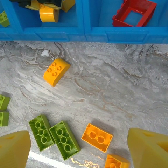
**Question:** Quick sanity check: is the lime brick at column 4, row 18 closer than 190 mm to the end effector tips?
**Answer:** no

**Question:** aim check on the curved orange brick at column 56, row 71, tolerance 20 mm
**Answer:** no

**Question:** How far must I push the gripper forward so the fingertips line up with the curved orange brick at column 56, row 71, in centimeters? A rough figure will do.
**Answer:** 21 cm from the fingertips.

